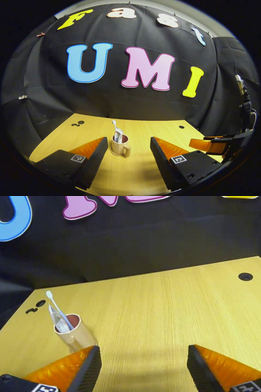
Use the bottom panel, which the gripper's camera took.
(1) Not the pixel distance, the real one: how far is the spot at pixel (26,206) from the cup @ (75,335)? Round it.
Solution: From the spot at pixel (26,206) to the cup @ (75,335) it is 48 cm.
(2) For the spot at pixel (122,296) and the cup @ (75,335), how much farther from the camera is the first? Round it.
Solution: Subtracting the depth of the cup @ (75,335) from that of the spot at pixel (122,296) gives 23 cm.
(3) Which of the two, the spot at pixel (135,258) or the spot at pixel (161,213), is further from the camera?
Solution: Between the spot at pixel (135,258) and the spot at pixel (161,213), the object deeper in the scene is the spot at pixel (135,258).
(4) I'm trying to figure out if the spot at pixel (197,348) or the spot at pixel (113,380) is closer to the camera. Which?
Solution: Of the spot at pixel (197,348) and the spot at pixel (113,380), the camera is closer to the spot at pixel (197,348).
